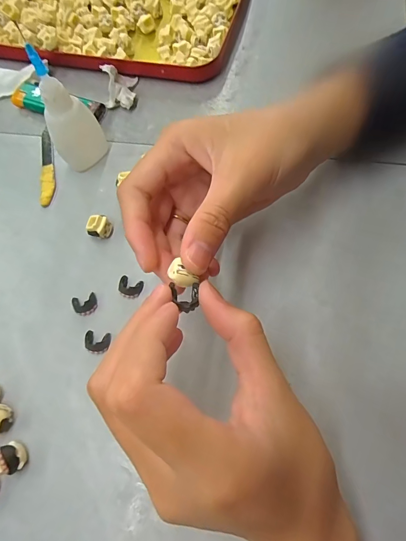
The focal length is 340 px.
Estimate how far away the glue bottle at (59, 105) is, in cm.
23.4
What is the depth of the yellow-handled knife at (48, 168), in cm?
27.3
